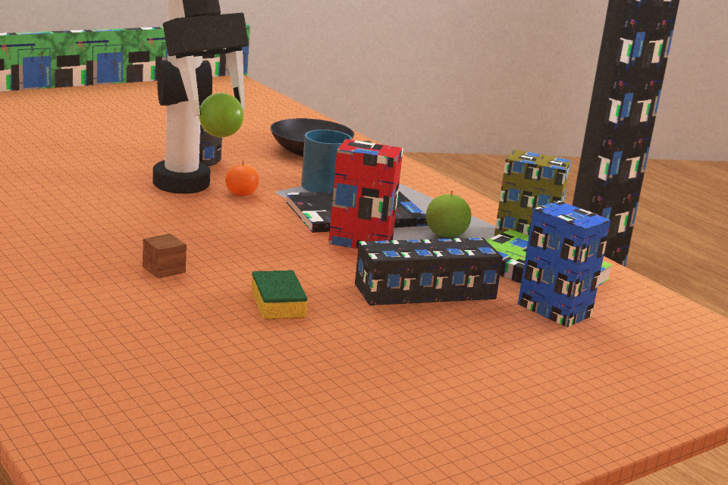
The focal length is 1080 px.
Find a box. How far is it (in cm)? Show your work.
Location: (427, 270)
Edge pixels: (355, 273), (501, 269)
Size in the image = sqrt((501 - 355)**2 + (273 - 269)**2) = 146 px
Actual size ~ 22.6 cm
Distance from the camera = focal length * actual size / size in the image = 1080 * 22.6 / 146 = 167.2 cm
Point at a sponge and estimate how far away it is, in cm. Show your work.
Location: (278, 295)
Edge pixels: (252, 294), (305, 294)
Size in the image = 305 - 252 = 53 px
Actual size ~ 8.2 cm
Distance from the camera = focal length * actual size / size in the image = 1080 * 8.2 / 53 = 167.1 cm
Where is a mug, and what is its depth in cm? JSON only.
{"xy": [321, 159], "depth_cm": 205.2}
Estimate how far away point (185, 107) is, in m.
1.965
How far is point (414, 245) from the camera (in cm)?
168.7
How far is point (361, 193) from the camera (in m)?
1.804
